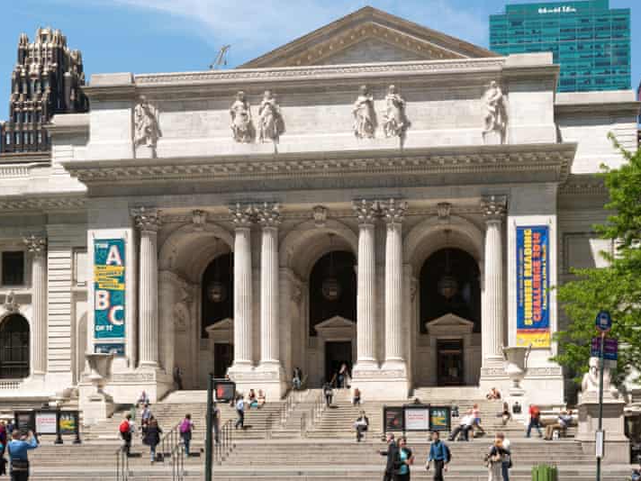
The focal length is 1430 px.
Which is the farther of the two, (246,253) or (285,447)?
(246,253)

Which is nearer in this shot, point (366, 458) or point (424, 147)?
point (366, 458)

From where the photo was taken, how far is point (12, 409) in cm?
7687

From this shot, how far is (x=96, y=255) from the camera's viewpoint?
72172 millimetres

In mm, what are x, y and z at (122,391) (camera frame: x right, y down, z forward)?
(-9775, 7461, 70712)

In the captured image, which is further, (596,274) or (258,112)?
(258,112)

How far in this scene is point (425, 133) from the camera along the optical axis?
233 ft

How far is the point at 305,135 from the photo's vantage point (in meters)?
72.1

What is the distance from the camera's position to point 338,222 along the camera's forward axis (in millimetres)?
72806

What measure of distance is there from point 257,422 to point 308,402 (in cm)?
454

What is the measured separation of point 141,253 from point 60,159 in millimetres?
9755

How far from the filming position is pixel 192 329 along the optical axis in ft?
255

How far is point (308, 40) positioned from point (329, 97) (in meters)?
3.39

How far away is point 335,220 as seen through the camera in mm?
72747

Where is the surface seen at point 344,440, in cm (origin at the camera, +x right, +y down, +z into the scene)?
(98, 826, 5884)

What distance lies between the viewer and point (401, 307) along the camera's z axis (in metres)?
70.5

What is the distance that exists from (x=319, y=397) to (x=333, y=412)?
3587mm

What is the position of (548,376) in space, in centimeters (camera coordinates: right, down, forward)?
(1079, 641, 6729)

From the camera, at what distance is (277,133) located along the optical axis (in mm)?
72039

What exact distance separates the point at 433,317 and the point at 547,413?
12331mm

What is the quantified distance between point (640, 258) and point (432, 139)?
27.4 metres
